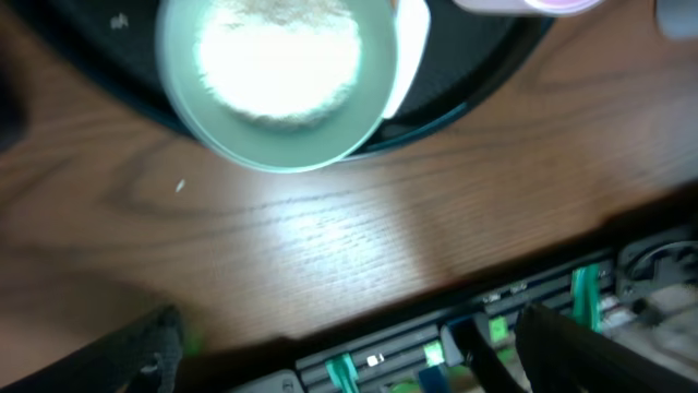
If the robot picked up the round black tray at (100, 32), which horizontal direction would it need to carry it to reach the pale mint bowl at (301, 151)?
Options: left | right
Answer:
right
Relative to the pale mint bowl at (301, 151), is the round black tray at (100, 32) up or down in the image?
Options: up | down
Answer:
up
